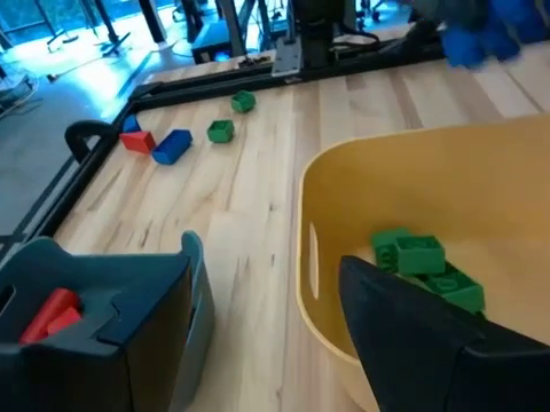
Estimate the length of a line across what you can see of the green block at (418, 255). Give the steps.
True size ~ 3.2 cm
Edges: (398, 255), (445, 255)
Size in pixels = 445 - 398 = 47 px
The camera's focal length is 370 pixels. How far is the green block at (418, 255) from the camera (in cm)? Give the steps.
Depth = focal length * true size / size in pixels = 370 * 3.2 / 47 = 25.2 cm
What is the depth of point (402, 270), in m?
0.278
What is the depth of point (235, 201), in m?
0.461
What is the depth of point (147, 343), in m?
0.067
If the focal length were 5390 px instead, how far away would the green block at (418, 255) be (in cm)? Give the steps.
Depth = focal length * true size / size in pixels = 5390 * 3.2 / 47 = 367.0 cm
